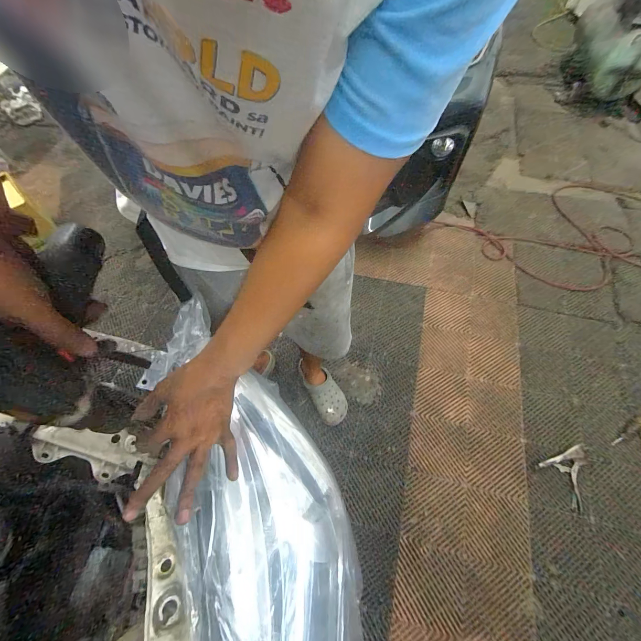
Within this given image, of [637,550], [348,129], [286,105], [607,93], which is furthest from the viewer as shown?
[607,93]

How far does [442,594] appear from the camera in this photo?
2.967ft

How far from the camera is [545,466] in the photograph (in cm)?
103.8

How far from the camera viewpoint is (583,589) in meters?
0.896

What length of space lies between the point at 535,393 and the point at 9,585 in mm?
1475

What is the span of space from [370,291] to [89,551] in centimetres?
124.6

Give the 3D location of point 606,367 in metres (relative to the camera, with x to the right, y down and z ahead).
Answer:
(1.148, 0.188, 1.225)

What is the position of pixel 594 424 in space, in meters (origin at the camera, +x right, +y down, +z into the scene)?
(0.968, 0.368, 1.081)

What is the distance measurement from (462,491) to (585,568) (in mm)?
377

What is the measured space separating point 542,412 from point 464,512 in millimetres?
475

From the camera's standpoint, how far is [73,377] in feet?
0.953

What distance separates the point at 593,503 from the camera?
3.200ft

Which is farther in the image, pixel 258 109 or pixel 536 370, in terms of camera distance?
pixel 536 370

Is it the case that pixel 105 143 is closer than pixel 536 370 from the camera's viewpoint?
Yes

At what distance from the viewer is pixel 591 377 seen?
118.9 centimetres

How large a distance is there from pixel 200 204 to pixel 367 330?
3.633 feet

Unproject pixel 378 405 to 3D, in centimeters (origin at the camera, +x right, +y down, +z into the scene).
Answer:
(22.4, 33.0, 118.1)

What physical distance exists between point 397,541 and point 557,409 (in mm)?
759

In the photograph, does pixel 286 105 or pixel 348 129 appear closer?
pixel 286 105

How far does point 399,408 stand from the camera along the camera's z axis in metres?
1.170

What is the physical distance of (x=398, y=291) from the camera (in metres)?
1.441

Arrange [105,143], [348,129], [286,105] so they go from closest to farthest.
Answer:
[286,105] → [348,129] → [105,143]

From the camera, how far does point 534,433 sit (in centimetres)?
109.7
